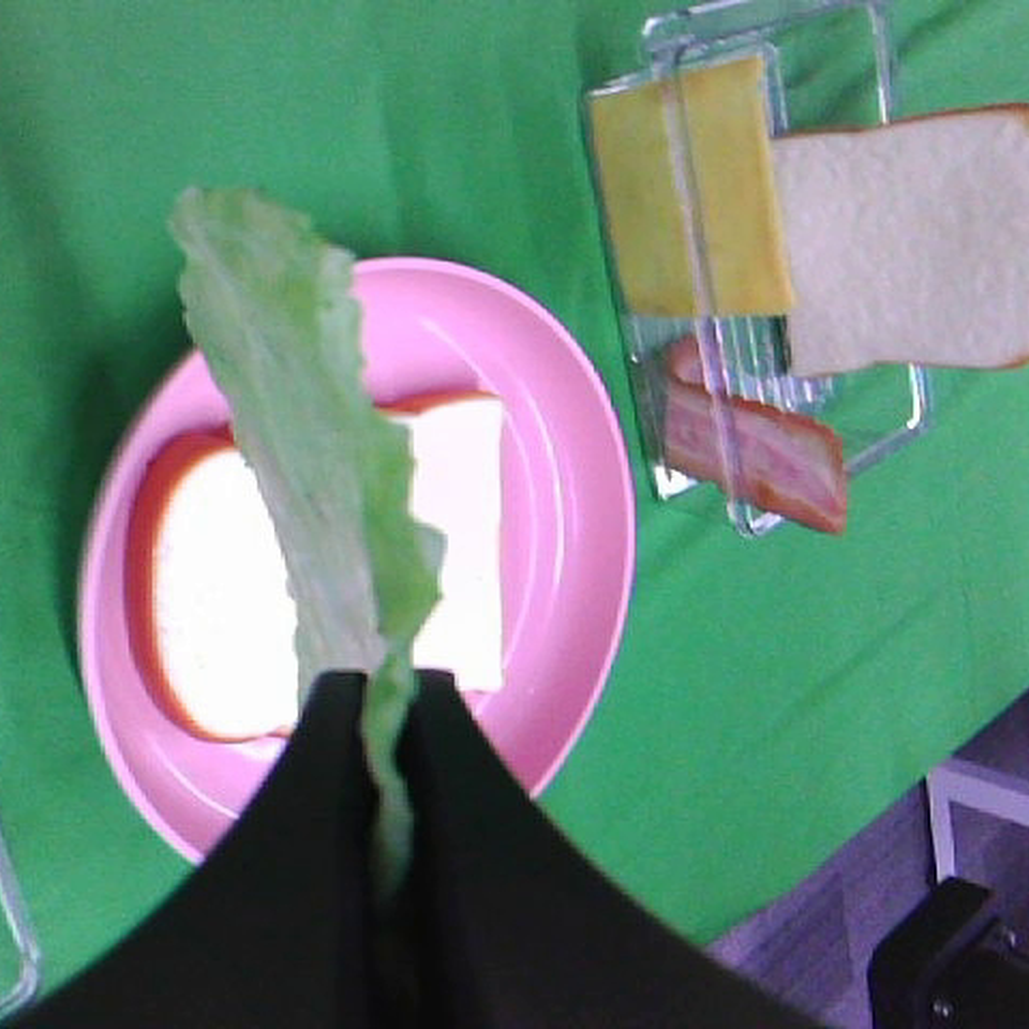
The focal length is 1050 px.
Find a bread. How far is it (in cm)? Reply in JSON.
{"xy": [925, 224], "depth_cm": 42.4}
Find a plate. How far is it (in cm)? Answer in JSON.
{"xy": [449, 326], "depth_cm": 35.7}
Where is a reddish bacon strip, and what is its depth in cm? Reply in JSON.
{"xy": [792, 472], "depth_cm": 37.6}
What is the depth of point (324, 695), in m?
0.109
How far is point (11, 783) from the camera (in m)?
0.304
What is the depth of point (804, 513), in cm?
37.6
